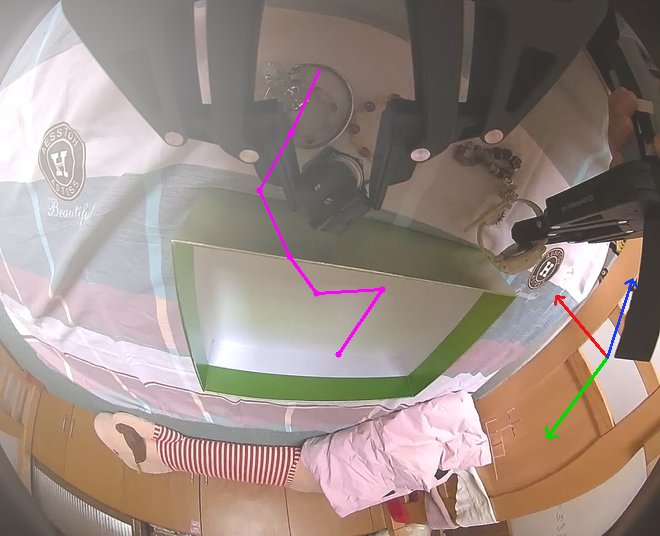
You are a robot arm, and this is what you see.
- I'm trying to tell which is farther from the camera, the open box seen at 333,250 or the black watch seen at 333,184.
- The open box.
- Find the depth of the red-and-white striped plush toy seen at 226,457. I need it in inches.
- Around 25.6 inches.
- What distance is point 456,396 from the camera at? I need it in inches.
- Around 20.4 inches.
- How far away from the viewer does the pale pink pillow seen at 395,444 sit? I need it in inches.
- Around 20.0 inches.
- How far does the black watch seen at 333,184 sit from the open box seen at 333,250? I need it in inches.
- Around 2.2 inches.
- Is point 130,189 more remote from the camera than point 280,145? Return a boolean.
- True
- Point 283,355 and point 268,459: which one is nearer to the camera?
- Point 283,355.
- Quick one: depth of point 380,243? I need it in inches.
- Around 7.0 inches.
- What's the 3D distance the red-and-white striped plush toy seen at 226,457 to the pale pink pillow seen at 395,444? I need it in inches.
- Around 23.5 inches.
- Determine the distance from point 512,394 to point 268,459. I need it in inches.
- Around 31.9 inches.
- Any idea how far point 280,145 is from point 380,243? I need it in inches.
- Around 4.6 inches.
